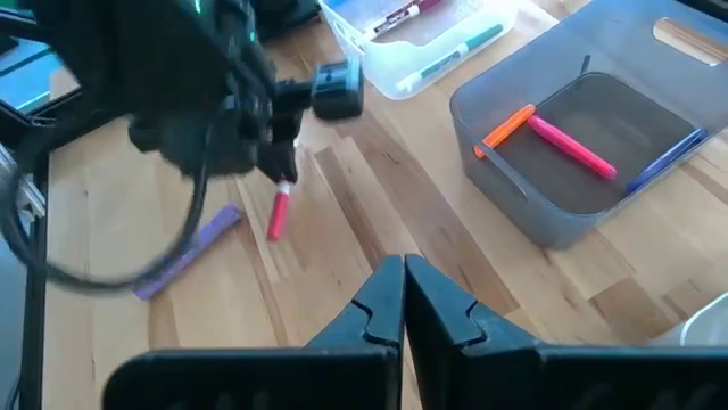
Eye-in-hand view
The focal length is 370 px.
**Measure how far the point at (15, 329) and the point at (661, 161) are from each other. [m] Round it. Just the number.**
0.62

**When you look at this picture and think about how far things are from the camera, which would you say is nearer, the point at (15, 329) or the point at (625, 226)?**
point at (625, 226)

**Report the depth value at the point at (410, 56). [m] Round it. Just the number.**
0.35

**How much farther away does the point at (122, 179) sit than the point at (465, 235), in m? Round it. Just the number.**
0.12

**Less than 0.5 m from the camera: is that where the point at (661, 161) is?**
yes

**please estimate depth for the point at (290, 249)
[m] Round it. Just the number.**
0.35

